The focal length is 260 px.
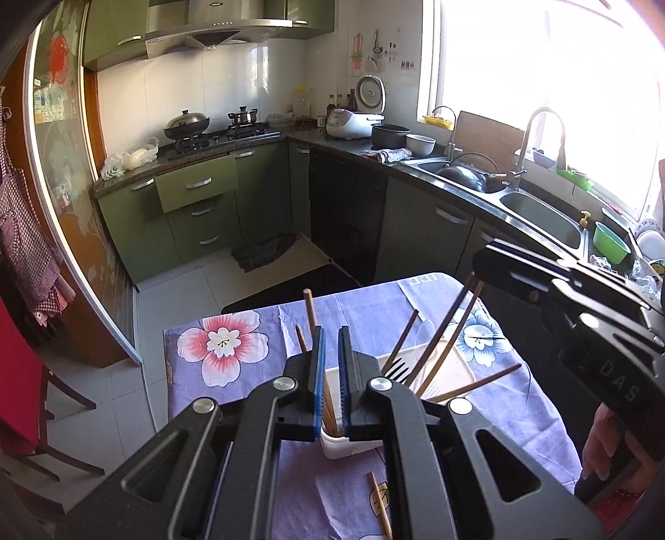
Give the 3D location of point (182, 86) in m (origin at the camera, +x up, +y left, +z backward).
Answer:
(1.349, 1.071, -1.252)

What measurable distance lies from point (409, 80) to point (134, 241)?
1.939 meters

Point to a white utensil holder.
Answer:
(353, 447)

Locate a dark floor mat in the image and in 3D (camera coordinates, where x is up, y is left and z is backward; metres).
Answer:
(290, 286), at (-0.087, 0.240, -1.543)

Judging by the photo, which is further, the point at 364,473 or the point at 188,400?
the point at 188,400

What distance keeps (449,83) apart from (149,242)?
6.787ft

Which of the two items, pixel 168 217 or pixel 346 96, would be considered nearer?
pixel 168 217

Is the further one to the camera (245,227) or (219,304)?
(245,227)

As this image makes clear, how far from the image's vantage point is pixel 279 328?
427mm

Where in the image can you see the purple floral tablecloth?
[233,327]

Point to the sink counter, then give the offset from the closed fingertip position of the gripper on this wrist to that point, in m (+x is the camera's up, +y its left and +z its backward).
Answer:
(519, 199), offset (0.344, -0.807, -0.710)

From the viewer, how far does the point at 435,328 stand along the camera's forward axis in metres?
0.428

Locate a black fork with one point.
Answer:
(398, 367)

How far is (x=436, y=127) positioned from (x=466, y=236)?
84.4cm

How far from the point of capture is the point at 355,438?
0.067 metres

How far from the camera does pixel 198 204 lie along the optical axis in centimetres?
137.5

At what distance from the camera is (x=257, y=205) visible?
164.1cm

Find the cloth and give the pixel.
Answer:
(311, 495)

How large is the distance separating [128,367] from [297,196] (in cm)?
151.2

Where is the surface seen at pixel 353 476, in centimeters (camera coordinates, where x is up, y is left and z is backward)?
(-25.5, -2.9, -24.4)

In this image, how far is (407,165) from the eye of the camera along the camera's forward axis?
940mm

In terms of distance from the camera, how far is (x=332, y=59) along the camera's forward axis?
1462 mm

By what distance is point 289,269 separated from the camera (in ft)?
5.473
